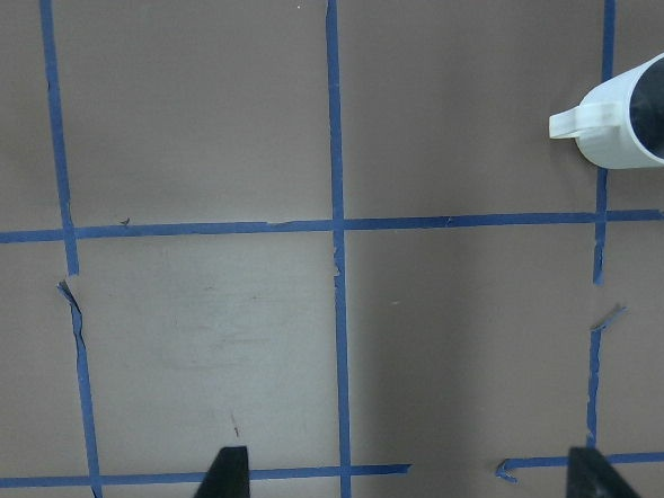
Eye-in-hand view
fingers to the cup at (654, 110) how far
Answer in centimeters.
42.9 cm

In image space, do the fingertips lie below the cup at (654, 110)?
yes

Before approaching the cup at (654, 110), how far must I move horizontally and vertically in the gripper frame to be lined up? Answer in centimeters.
right 24.2 cm / up 16.7 cm

